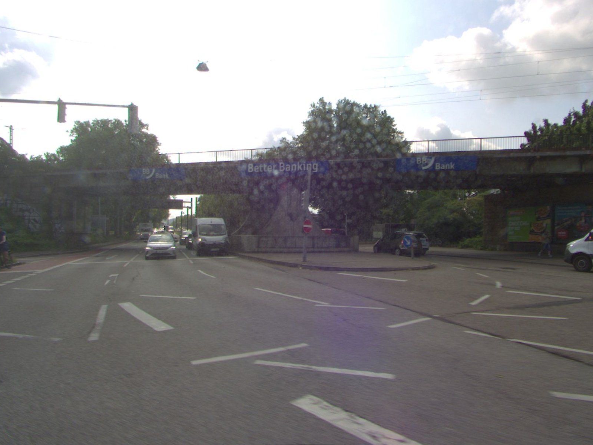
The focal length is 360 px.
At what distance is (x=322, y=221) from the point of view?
6571 cm

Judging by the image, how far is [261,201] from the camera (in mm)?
31374

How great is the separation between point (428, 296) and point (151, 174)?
26136mm

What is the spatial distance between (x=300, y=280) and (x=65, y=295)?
6.36 meters

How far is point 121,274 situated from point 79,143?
52.4m

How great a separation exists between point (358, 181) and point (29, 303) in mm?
23203

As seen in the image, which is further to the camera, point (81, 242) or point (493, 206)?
point (81, 242)

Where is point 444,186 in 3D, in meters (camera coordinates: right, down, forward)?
(13.08, -3.04, 31.85)

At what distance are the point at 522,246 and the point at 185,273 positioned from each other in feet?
83.2

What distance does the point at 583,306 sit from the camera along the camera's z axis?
715cm

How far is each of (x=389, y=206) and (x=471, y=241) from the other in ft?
108

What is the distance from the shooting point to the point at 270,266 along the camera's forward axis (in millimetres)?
16345

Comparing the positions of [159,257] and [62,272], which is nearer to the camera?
[62,272]

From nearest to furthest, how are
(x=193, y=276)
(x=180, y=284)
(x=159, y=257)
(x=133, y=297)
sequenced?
(x=133, y=297) < (x=180, y=284) < (x=193, y=276) < (x=159, y=257)

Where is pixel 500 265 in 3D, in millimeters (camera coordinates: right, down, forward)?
(10745, 2185, 18894)

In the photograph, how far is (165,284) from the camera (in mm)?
10791

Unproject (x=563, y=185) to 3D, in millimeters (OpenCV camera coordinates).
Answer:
(19106, -2503, 25581)

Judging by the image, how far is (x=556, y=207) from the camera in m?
24.9

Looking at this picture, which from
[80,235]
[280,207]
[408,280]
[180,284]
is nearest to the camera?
[180,284]

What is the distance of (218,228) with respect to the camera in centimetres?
2501

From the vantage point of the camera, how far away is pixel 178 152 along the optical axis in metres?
28.9

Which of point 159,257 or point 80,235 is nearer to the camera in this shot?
point 159,257

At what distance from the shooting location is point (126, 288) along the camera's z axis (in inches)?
400
